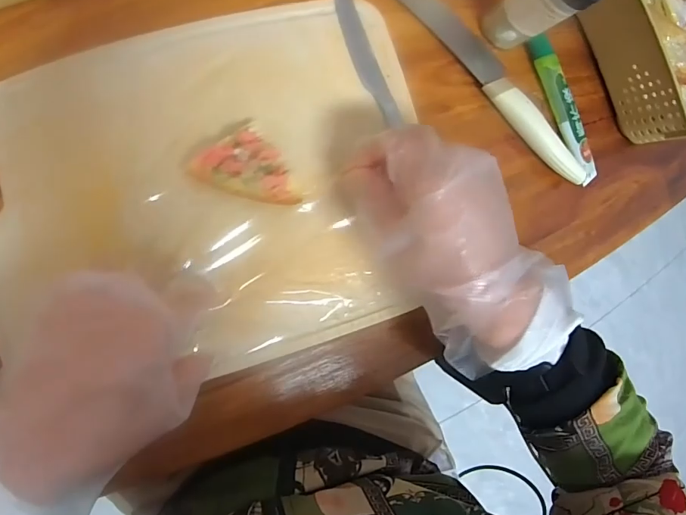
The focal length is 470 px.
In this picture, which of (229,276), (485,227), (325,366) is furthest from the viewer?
(325,366)

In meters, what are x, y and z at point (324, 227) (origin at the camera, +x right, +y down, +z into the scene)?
(-0.012, -0.020, 0.313)

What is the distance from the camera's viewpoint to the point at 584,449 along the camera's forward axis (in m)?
0.260

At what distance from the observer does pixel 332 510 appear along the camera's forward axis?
0.267 metres

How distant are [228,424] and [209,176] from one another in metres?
0.169

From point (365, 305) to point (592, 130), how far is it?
29.5 centimetres

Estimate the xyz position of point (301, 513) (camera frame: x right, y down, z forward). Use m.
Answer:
(-0.022, 0.161, 0.261)

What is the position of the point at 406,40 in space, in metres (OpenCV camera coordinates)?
(0.052, -0.167, 0.332)

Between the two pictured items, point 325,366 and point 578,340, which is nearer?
point 578,340

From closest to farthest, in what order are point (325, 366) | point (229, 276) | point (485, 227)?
point (485, 227)
point (229, 276)
point (325, 366)

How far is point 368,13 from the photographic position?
0.320 m

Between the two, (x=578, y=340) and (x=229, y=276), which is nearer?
(x=578, y=340)

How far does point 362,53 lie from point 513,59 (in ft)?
0.486

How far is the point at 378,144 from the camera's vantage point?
0.267 m

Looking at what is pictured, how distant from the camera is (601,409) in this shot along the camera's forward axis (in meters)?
0.251

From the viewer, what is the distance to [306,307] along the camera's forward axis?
31.1 centimetres

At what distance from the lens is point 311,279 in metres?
0.311

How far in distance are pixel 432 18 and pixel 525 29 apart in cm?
7.7

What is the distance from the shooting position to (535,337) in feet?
0.790

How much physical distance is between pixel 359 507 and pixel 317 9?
34.7 cm

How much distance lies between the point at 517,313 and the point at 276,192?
16.3cm

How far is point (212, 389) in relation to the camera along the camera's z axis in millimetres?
297
